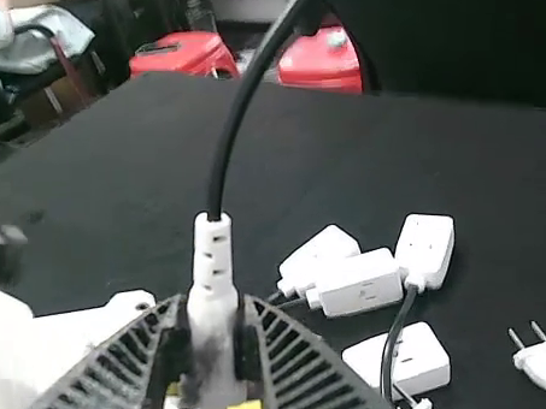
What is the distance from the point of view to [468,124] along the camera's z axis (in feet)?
1.438

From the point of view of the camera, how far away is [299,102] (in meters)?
0.536

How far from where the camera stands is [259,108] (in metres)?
0.550

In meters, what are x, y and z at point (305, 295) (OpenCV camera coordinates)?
(0.020, 0.057, 0.345)

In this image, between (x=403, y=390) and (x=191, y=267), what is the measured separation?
0.180m

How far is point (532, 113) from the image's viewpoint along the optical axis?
1.402 feet

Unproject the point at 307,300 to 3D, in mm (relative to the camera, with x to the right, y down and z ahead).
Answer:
(22, 59, 339)

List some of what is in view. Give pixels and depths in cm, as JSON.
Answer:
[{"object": "white plug", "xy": [212, 268], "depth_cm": 11.9}, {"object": "outlet sockets", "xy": [367, 278], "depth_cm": 33.0}]

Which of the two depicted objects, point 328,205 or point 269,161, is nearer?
point 328,205

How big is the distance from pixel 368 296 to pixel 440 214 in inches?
3.35

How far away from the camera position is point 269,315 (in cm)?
11.8

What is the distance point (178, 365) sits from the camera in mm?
120

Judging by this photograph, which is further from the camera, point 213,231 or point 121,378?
point 213,231

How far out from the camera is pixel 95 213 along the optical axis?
48.5cm

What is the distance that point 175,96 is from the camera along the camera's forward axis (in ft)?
2.053

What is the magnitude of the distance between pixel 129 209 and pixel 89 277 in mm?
79

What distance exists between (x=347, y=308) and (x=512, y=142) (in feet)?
0.607

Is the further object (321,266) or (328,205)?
(328,205)
